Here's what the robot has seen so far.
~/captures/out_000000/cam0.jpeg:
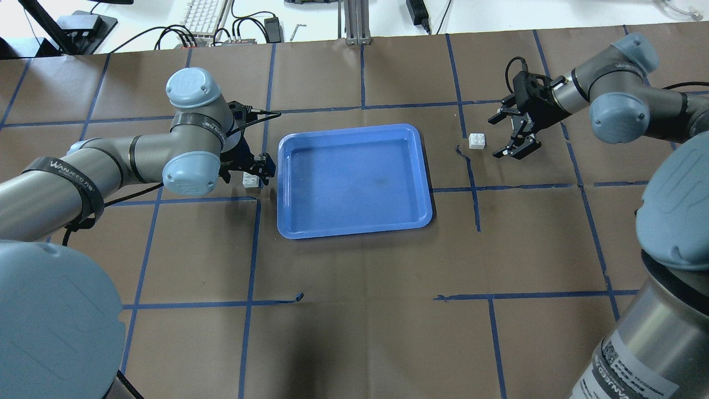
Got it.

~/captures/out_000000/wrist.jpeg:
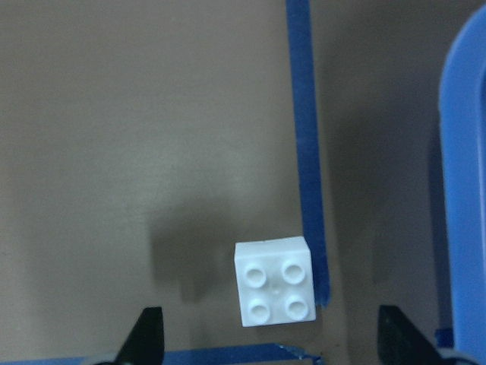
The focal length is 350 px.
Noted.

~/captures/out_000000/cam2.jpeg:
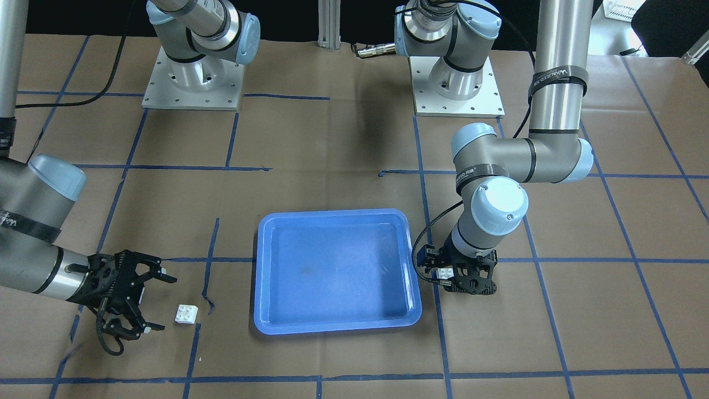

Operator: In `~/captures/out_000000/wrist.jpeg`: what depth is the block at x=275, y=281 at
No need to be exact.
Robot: Relative to the camera, the block at x=275, y=281 sits at a depth of 15 centimetres.
